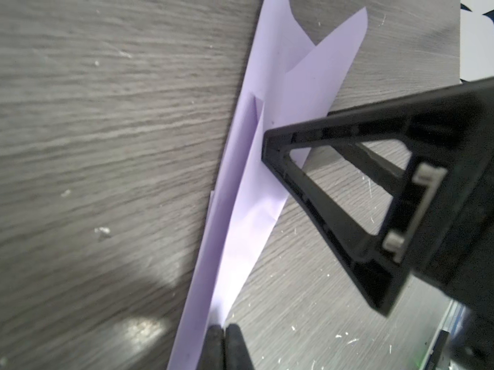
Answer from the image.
- what's the side-to-side gap from the fingers to the paper plane at (245, 221)
Use metres.
- Right by 0.013 m
- 0.02 m forward along the gripper axis — would that still leave it short of the paper plane at (245, 221)? Return a boolean.
- True
